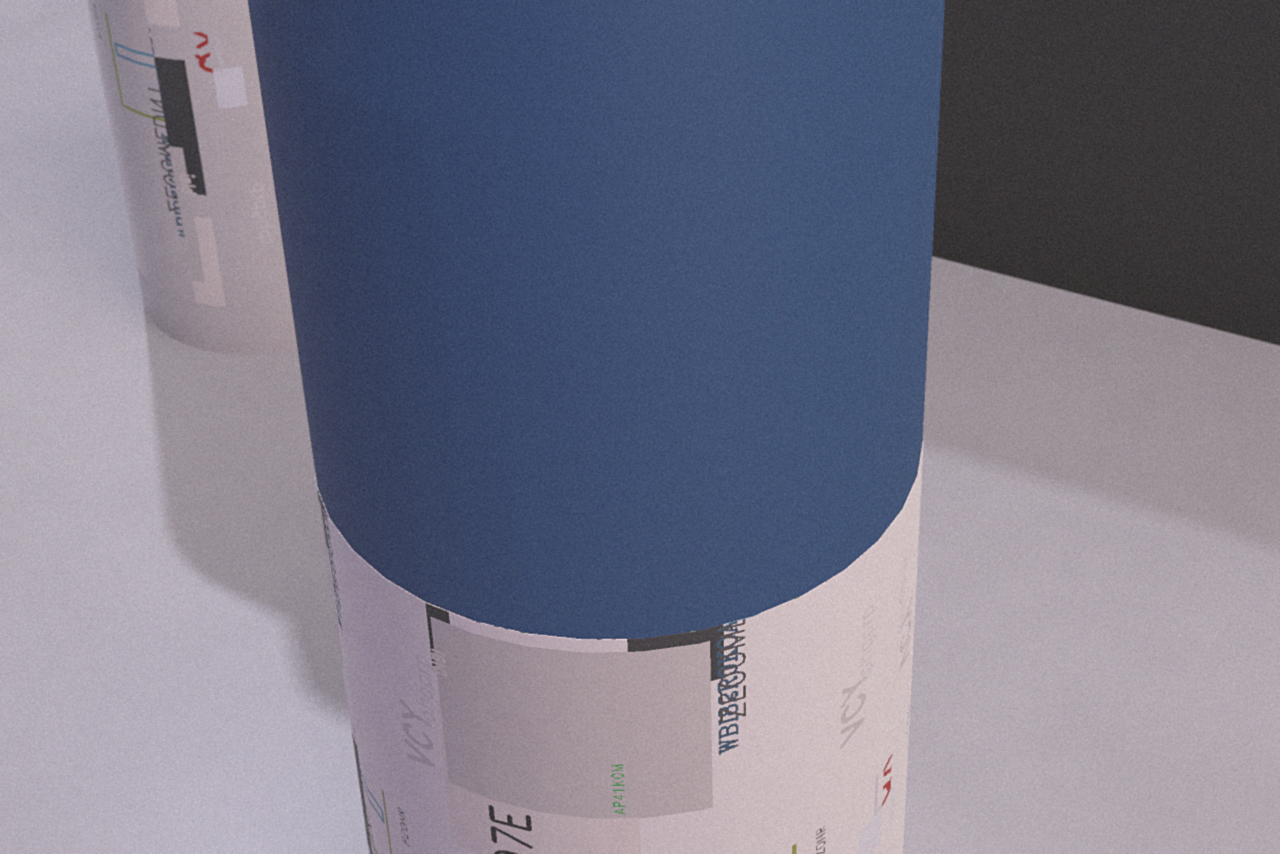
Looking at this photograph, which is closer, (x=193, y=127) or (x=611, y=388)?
(x=611, y=388)

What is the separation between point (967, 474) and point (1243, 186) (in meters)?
0.10

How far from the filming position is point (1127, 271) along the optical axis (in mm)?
643

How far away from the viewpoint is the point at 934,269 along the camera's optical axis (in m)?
0.67

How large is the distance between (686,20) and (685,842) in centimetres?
12.8

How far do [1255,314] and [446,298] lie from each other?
374mm

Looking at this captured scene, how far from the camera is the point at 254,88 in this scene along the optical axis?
598 mm

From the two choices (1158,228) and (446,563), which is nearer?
(446,563)

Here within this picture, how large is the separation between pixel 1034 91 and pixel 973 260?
0.06 metres

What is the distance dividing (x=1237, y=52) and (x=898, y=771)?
0.874 feet

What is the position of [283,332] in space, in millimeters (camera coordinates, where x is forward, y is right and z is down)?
(642, -90, -24)

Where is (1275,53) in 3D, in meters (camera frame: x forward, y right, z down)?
(0.589, 0.148, -0.087)

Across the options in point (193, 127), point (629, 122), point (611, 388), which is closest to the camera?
point (629, 122)

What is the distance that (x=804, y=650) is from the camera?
13.59 inches

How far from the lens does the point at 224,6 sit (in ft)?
1.92

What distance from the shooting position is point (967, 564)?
22.62 inches

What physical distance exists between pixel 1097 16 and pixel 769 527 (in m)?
0.31

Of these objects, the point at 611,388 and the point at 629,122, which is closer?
the point at 629,122

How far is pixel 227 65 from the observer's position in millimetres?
593

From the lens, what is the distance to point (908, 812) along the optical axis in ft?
1.69

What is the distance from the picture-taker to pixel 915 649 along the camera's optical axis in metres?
0.55

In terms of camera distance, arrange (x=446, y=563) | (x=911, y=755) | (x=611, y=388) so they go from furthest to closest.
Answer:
(x=911, y=755)
(x=446, y=563)
(x=611, y=388)

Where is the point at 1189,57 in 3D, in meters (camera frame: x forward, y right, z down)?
(0.600, 0.130, -0.087)
